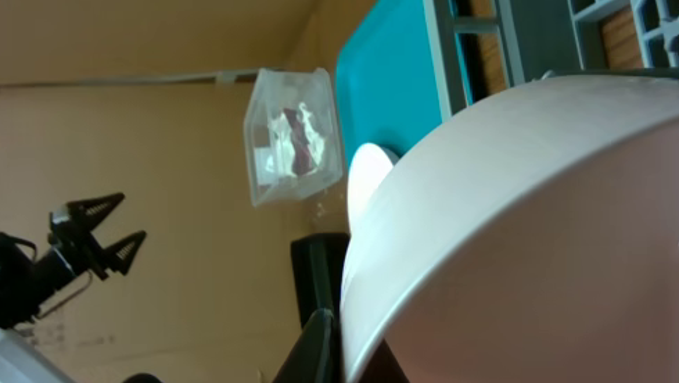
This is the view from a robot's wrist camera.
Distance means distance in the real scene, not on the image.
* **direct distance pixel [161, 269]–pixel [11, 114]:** 21 in
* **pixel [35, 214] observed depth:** 43 in
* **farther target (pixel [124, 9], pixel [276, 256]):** pixel [276, 256]
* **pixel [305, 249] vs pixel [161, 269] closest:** pixel [305, 249]
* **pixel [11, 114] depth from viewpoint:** 43 in
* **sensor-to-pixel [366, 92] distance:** 23 in
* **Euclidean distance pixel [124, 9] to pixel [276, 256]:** 29 in
